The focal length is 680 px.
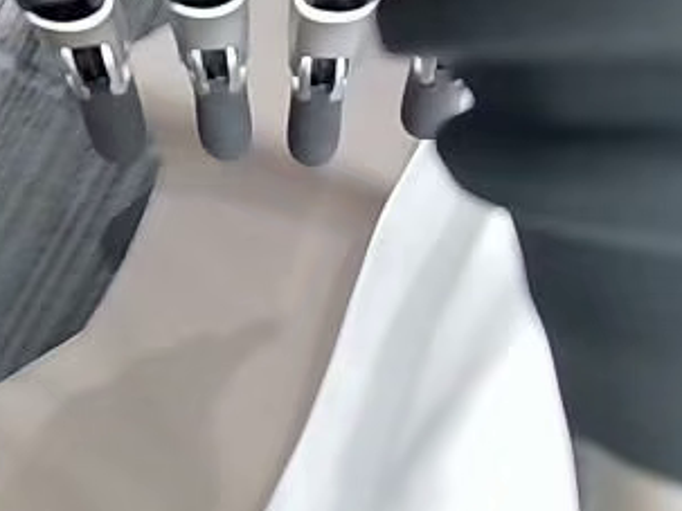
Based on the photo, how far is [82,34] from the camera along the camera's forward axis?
0.391 ft

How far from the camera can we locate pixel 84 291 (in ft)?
2.04

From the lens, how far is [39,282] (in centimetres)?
59.6

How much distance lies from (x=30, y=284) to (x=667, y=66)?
0.62 metres

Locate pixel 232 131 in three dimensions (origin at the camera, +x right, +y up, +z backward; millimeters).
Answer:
(-28, 32, -172)

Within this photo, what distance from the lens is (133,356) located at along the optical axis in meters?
0.40

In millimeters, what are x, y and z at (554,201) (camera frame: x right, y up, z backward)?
(19, 5, -65)

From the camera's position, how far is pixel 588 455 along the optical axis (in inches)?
3.28

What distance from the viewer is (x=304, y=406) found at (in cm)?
32.9

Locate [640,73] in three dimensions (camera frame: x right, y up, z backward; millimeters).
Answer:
(24, 15, -58)

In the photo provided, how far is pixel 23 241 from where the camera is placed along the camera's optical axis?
0.58m

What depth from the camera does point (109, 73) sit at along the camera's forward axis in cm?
13.2

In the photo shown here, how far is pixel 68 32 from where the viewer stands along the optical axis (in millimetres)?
118

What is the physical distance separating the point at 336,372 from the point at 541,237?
0.21 meters
